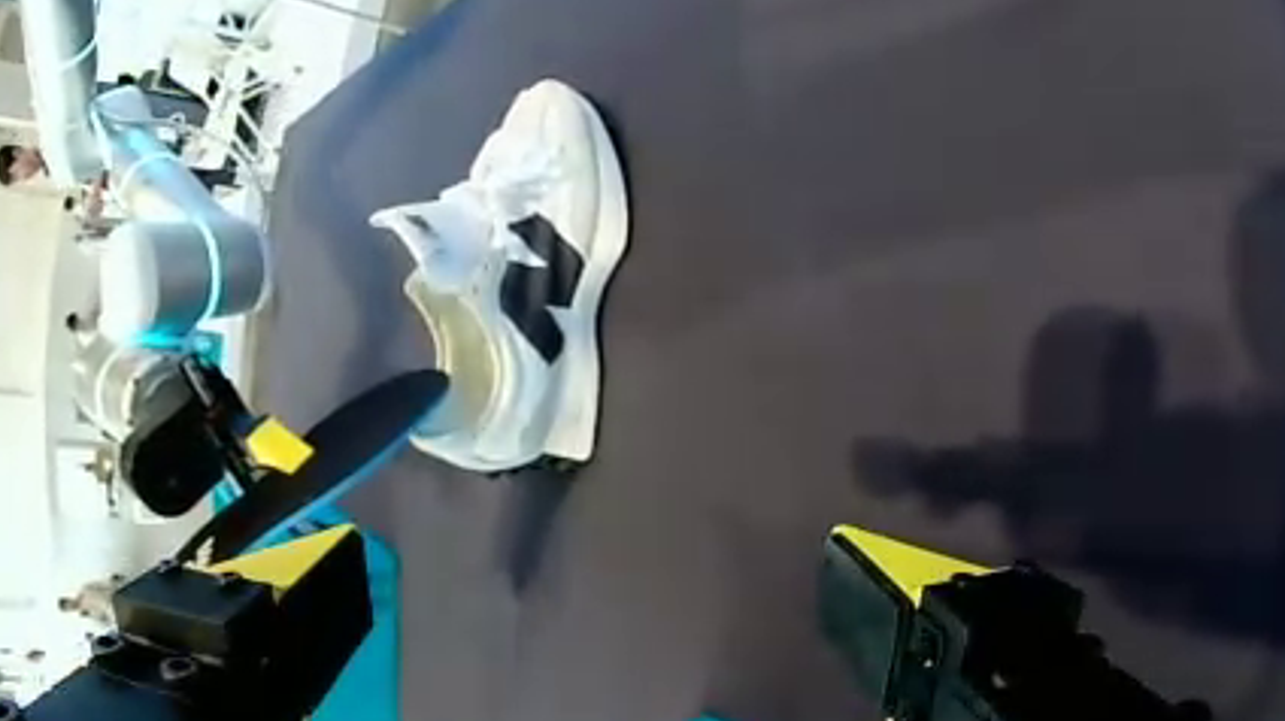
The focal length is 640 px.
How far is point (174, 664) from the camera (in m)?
0.051
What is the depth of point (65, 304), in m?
4.774
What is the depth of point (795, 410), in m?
0.345
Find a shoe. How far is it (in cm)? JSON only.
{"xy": [519, 249], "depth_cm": 42.1}
